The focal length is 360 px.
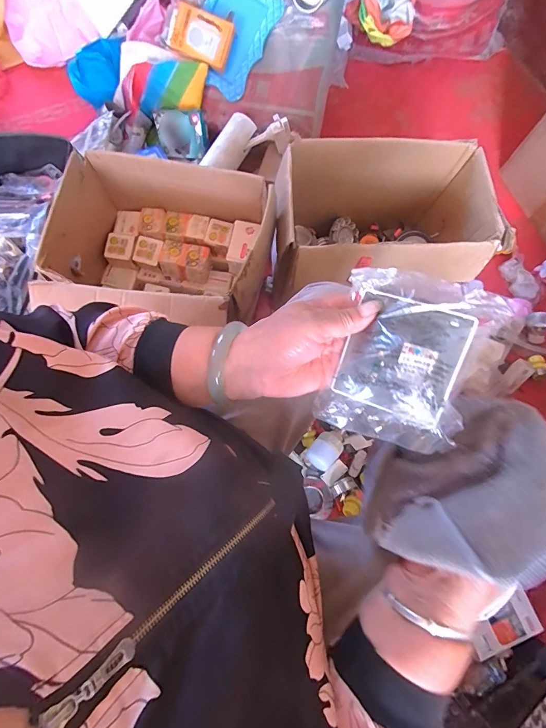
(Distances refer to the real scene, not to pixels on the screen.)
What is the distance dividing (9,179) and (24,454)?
99.9cm

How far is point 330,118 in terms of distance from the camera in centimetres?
102.5

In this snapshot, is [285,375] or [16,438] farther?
[285,375]

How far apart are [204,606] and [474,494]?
7.89 inches

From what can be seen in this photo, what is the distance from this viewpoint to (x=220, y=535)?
0.231m

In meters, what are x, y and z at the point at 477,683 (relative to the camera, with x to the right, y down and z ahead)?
(0.375, 0.586, 0.686)

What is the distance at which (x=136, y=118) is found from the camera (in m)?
0.910

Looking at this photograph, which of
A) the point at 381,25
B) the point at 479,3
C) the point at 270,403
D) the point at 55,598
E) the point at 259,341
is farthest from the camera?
the point at 479,3

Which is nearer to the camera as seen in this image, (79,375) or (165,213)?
(79,375)

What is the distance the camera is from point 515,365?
86.3 centimetres

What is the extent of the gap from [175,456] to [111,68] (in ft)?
3.508

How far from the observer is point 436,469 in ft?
0.978

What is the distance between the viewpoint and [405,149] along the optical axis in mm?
668

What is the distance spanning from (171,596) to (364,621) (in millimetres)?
169

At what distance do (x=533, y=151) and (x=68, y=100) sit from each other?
1277 millimetres

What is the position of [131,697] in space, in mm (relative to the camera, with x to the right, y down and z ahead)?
(-60, 140, 154)

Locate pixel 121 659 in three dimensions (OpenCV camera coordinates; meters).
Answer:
(-0.066, 0.128, 0.159)

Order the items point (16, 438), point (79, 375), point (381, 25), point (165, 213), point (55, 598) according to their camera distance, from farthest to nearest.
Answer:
point (381, 25)
point (165, 213)
point (79, 375)
point (16, 438)
point (55, 598)

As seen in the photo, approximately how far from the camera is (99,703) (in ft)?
0.474

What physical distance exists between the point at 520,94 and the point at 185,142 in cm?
104.7

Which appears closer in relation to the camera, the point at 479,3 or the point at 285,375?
the point at 285,375

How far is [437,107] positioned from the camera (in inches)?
44.42

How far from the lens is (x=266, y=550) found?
246mm
